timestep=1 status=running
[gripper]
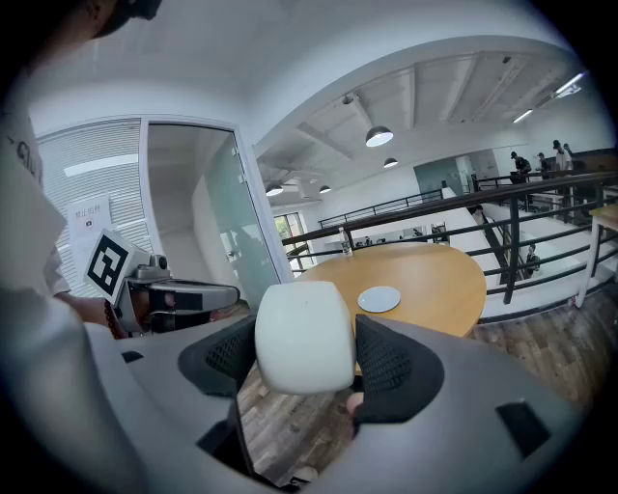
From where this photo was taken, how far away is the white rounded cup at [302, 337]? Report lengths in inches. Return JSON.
{"estimate_in": 3}
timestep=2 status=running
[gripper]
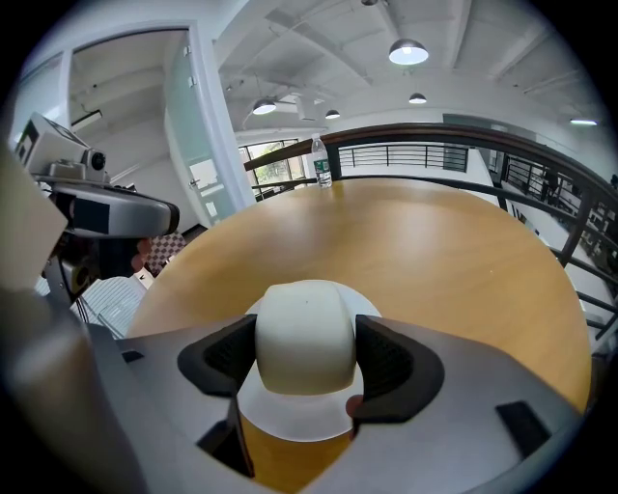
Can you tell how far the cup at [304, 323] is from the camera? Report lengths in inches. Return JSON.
{"estimate_in": 3}
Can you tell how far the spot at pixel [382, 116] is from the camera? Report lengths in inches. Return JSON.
{"estimate_in": 167}
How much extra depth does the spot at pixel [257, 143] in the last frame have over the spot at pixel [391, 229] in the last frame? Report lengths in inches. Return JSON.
{"estimate_in": 159}
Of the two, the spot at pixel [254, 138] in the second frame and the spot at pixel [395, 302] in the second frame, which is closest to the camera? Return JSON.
{"estimate": "spot at pixel [395, 302] in the second frame"}
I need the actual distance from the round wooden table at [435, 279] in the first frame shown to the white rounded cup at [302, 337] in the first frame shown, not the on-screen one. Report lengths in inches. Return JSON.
{"estimate_in": 25}
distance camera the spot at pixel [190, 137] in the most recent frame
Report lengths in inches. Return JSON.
{"estimate_in": 37}
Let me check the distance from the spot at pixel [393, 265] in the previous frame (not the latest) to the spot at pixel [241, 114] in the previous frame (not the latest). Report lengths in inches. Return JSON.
{"estimate_in": 89}
